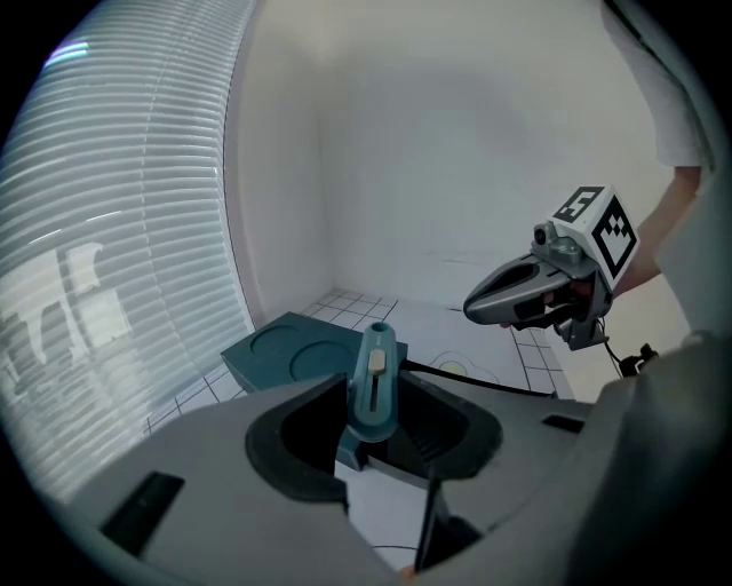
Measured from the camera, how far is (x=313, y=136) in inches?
15.28

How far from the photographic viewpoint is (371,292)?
1.728 feet

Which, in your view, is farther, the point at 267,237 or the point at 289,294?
the point at 289,294

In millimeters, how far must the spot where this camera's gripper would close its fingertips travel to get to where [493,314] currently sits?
120

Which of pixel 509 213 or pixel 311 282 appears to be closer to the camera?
pixel 509 213

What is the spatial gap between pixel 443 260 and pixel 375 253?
0.599ft

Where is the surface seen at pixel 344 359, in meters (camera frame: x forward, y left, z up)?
(0.201, 0.028, -0.083)

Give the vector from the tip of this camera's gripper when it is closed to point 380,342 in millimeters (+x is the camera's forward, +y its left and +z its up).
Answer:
(14, -1, 16)

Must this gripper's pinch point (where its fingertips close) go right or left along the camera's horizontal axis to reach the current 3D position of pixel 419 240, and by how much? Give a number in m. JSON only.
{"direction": "right", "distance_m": 0.120}

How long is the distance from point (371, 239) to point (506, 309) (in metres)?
0.390

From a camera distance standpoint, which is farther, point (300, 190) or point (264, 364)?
point (300, 190)

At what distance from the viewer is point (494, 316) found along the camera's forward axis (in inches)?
5.61

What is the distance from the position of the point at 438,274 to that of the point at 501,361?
24.5 cm

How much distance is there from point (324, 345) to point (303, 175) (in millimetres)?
435

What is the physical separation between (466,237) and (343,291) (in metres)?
0.395

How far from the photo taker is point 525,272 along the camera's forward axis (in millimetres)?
149

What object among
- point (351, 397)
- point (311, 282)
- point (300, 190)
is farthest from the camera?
point (311, 282)

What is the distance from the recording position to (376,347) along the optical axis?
0.397ft

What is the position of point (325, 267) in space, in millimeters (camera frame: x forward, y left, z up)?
(530, 134, 78)

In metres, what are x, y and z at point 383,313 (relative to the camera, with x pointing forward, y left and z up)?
(0.435, -0.040, -0.054)

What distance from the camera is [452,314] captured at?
0.400 m

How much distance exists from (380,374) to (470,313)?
115mm

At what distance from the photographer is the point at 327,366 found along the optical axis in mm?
190

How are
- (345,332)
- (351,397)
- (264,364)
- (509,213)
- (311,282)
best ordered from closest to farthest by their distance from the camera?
(351,397) → (264,364) → (345,332) → (509,213) → (311,282)

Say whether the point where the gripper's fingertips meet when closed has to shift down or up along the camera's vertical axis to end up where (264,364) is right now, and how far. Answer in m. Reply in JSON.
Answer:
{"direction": "down", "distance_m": 0.039}

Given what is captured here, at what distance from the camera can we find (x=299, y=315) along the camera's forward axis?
30.6 cm

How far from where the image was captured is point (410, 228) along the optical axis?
0.412 meters
